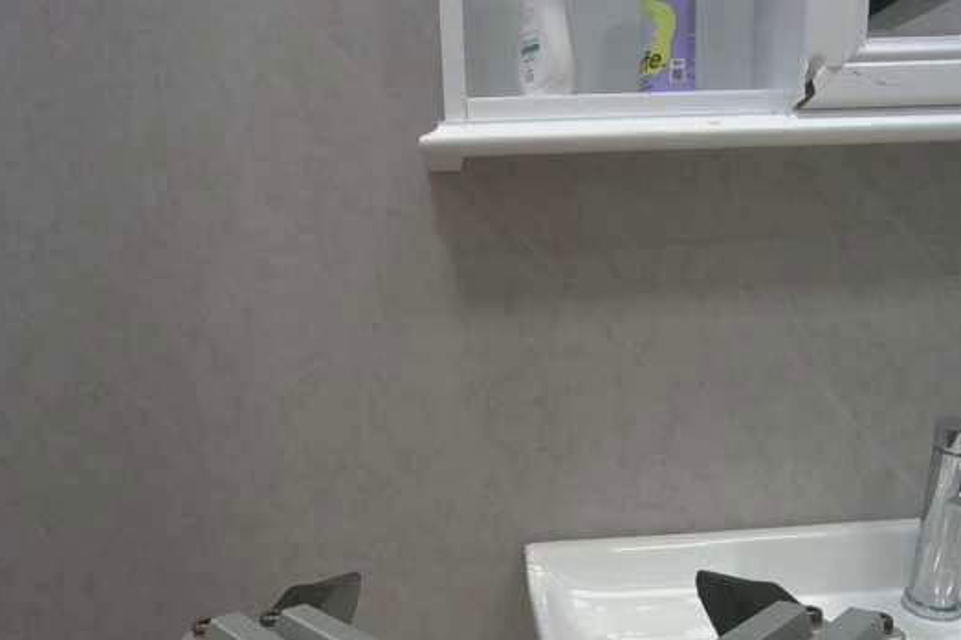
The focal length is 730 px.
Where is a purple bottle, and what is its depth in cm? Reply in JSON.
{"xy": [679, 61], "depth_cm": 56.8}
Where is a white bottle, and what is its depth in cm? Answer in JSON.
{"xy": [545, 43], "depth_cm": 56.1}
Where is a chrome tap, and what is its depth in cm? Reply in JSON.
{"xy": [952, 507], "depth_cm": 65.4}
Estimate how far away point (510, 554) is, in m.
0.74
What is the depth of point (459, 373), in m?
0.69
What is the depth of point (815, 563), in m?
0.73
